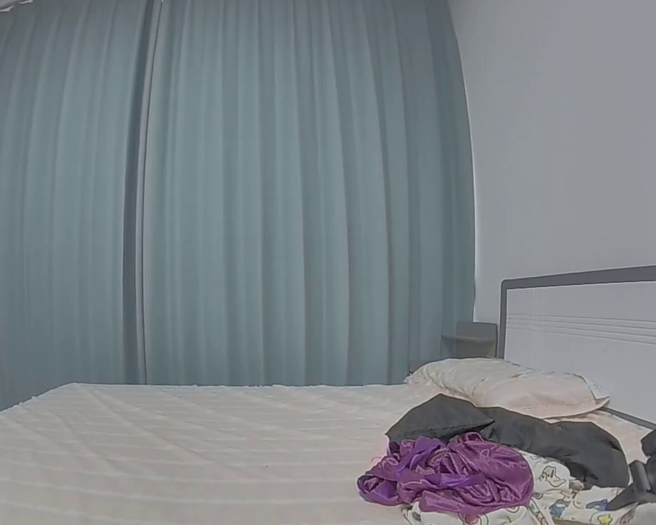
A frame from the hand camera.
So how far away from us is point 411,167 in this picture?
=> I'd estimate 199.3 centimeters.
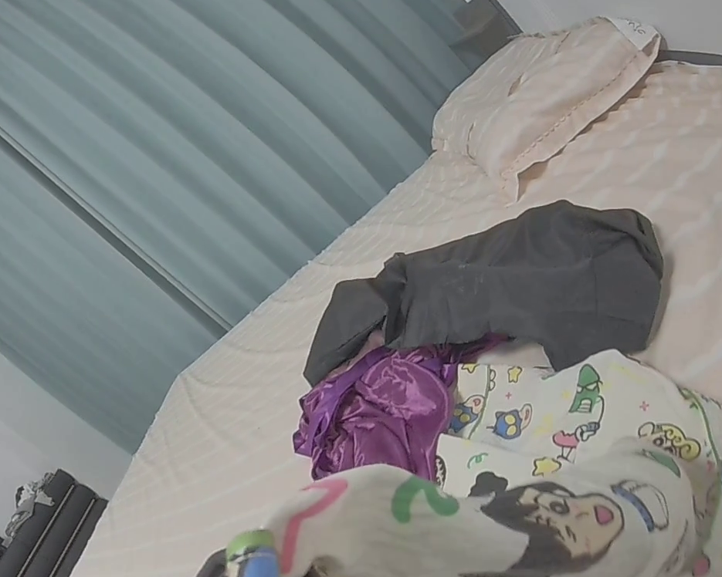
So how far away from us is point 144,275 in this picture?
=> I'd estimate 179.4 centimeters.
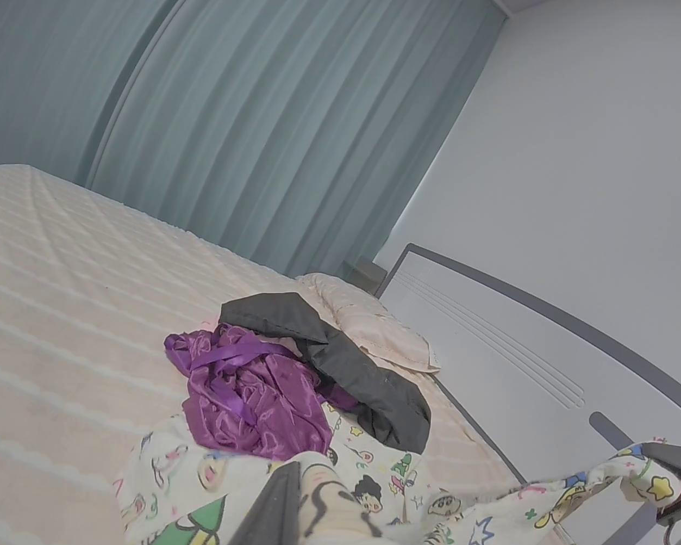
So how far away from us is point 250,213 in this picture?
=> I'd estimate 152.3 centimeters.
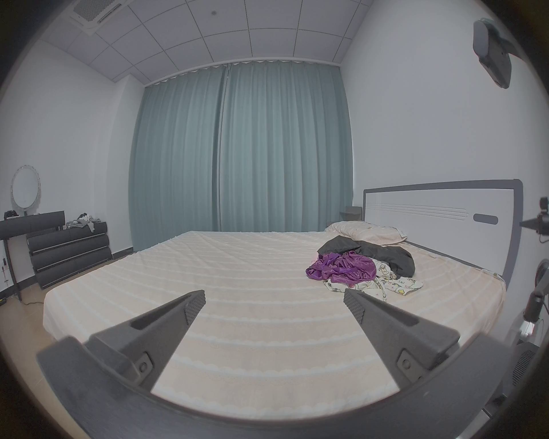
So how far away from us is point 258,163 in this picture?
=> I'd estimate 172.2 centimeters.
